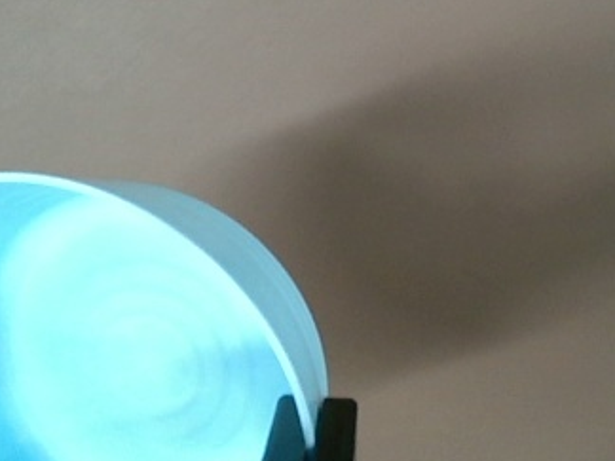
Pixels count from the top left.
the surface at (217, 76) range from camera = 12in
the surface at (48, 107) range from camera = 13in
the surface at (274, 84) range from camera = 12in
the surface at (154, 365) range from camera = 8in
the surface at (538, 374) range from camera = 13in
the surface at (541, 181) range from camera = 12in
